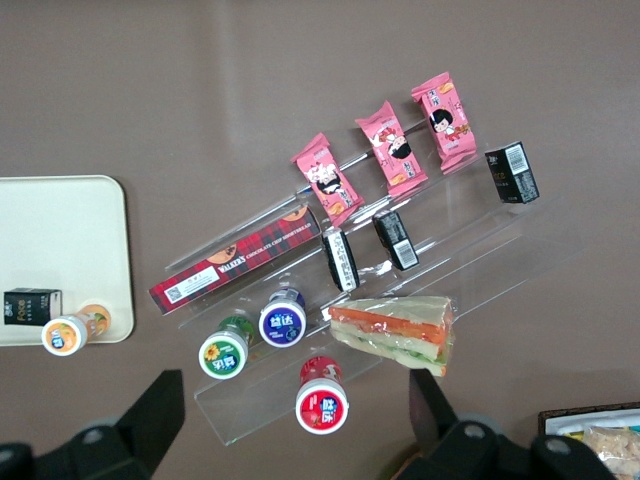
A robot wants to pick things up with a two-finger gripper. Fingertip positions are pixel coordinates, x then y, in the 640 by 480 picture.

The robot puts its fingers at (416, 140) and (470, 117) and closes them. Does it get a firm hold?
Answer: Yes

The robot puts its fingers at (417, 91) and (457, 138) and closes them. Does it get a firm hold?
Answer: No

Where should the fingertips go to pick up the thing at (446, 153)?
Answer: [[416, 137], [469, 119]]

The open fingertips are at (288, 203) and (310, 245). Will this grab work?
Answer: No

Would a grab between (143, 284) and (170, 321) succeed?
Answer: No

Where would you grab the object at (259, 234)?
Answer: [[227, 237], [250, 277]]

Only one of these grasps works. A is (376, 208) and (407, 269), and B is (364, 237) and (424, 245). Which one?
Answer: B

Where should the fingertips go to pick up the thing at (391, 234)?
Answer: [[375, 246], [411, 230]]

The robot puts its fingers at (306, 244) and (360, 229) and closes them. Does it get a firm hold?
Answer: Yes

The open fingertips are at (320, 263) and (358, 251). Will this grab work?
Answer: Yes

